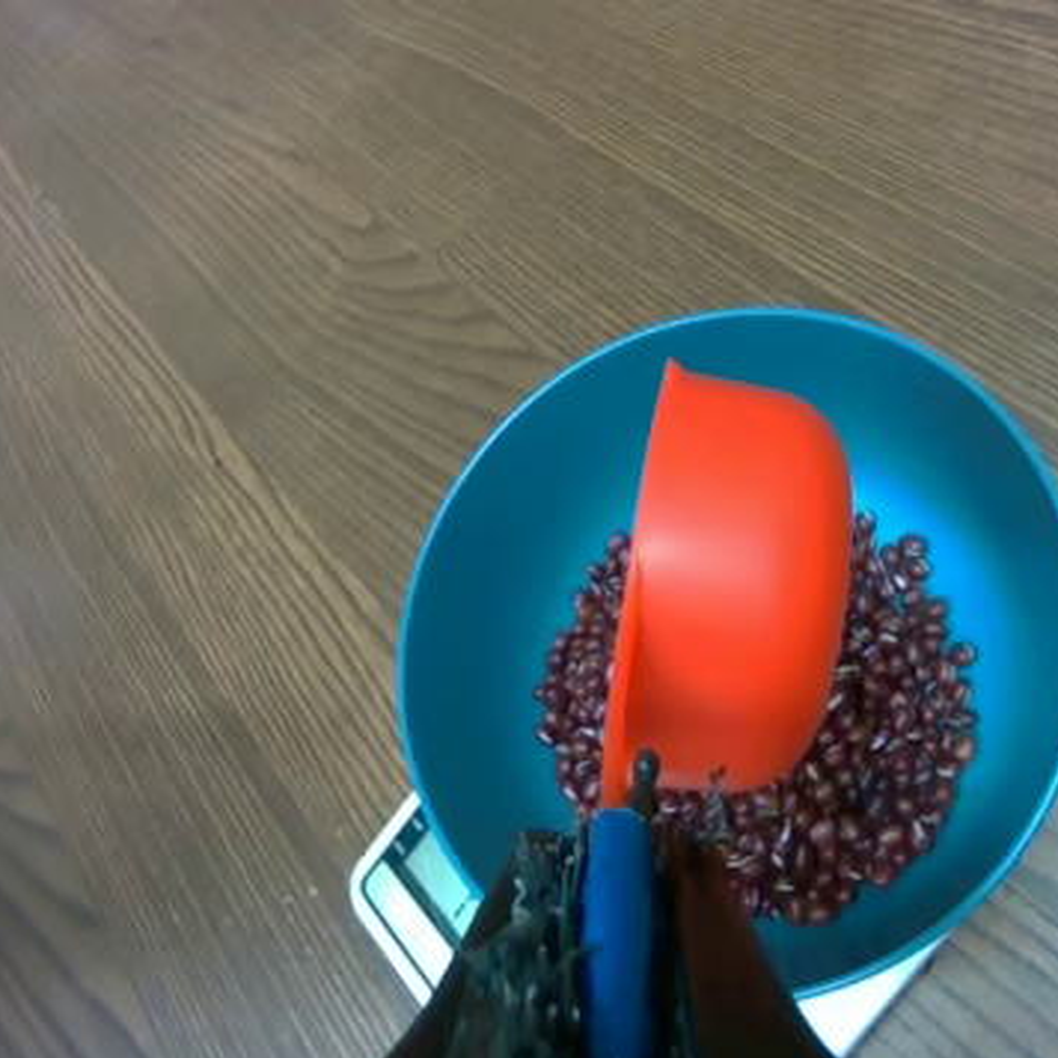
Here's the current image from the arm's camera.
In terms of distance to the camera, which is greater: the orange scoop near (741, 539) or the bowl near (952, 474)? the bowl
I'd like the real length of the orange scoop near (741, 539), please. approx. 55 mm
